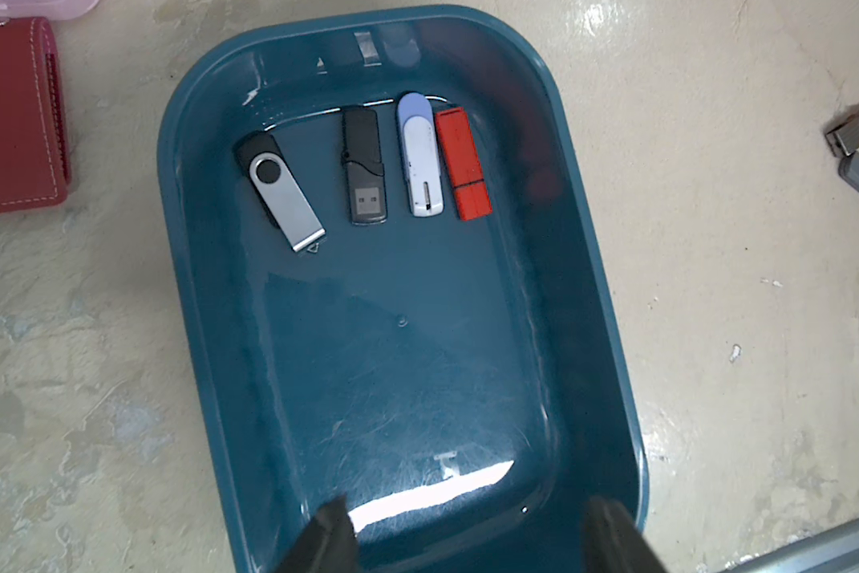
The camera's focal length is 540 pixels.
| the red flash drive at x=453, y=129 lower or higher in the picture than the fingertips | higher |
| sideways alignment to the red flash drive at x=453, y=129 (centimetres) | left: 1.2 |
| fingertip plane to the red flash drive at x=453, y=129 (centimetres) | 21.0 |
